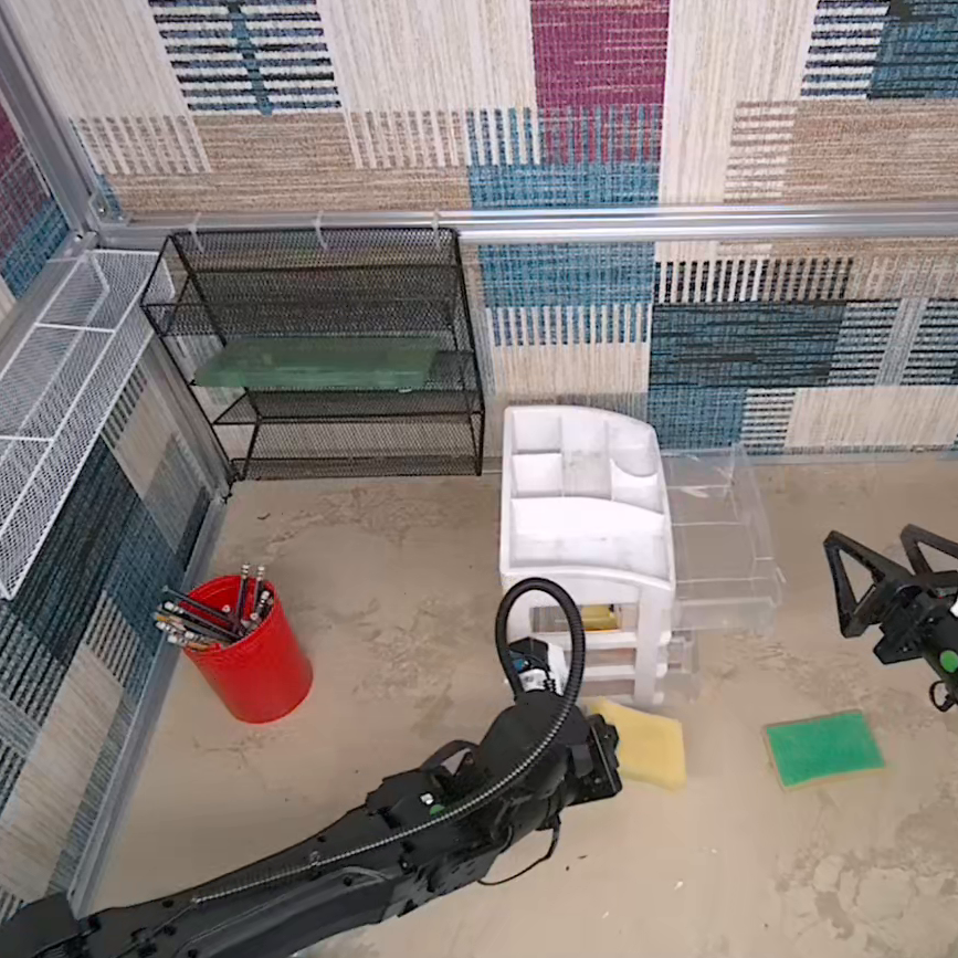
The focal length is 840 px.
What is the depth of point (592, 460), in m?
0.950
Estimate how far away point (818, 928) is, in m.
0.827
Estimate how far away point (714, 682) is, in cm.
101.0
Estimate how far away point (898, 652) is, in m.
0.596
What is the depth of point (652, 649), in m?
0.884
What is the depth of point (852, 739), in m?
0.940
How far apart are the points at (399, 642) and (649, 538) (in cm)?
36.8
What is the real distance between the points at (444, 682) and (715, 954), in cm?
42.5
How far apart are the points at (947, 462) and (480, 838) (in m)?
0.968
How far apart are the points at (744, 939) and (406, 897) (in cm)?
41.8
